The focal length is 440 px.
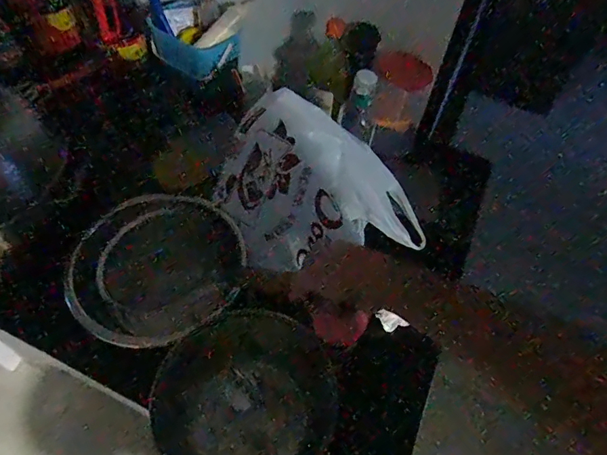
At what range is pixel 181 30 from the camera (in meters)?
1.057

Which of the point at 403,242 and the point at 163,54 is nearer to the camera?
the point at 403,242

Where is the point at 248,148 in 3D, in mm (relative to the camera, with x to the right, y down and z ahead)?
(-95, -136, 756)

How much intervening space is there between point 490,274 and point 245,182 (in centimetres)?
43.3

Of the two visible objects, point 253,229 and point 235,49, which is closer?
point 253,229

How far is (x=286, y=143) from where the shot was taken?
74.7 cm

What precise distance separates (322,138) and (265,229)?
189mm

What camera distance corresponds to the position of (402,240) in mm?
797

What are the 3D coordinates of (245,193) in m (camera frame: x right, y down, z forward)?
(-0.099, -0.058, 0.747)

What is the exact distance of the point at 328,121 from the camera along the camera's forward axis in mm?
774

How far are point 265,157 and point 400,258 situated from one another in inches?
11.81

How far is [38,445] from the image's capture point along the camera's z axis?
1.265m

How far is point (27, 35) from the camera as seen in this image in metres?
0.889

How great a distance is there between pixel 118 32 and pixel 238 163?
0.490 meters

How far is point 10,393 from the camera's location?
126.3 cm

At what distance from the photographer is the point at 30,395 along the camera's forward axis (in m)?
1.283

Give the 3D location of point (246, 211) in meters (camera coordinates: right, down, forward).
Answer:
(-0.096, -0.027, 0.747)

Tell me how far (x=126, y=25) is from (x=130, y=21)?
0.042ft

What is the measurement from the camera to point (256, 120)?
76.0 cm

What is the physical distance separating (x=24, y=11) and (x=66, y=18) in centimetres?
7.5

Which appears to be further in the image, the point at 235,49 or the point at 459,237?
the point at 235,49
